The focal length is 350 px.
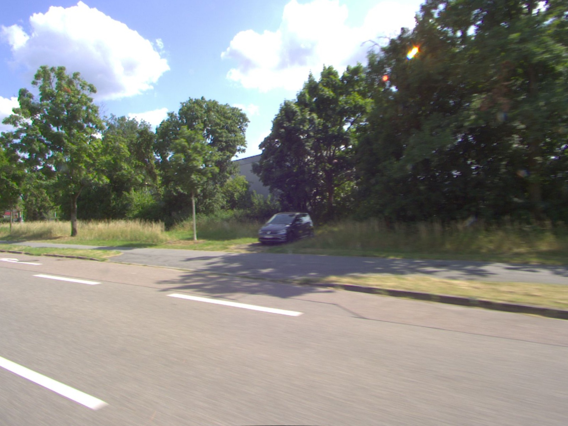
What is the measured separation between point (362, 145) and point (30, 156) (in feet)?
82.5

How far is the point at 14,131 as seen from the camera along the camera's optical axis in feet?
81.5

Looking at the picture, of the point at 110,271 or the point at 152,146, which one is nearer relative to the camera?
the point at 110,271

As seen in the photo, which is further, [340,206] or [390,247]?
[340,206]

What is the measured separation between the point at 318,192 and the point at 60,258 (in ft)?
74.7

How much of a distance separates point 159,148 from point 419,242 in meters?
29.7

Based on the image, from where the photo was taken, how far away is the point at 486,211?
15051 mm

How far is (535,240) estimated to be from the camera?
40.1 feet

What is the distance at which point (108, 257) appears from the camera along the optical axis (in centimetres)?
1491

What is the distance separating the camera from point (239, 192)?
42.7 m

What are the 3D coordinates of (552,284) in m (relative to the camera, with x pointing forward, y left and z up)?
(7.31, -5.58, -1.43)

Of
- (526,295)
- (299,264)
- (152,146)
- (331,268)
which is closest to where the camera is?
(526,295)

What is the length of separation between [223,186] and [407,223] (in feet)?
89.8

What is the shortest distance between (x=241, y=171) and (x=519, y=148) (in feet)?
125

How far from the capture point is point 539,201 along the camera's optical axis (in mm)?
15825

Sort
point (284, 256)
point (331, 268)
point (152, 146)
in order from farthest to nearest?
1. point (152, 146)
2. point (284, 256)
3. point (331, 268)

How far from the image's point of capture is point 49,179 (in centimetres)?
2563

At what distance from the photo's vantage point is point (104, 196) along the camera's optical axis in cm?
5417

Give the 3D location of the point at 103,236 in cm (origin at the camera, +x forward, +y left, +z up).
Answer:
(2396, 1250, -155)

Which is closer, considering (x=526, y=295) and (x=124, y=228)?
(x=526, y=295)

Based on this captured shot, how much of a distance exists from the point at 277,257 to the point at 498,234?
8225 mm

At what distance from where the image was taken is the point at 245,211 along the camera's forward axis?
36131 mm

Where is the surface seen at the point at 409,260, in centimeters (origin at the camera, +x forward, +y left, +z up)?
(1163, -418, -151)
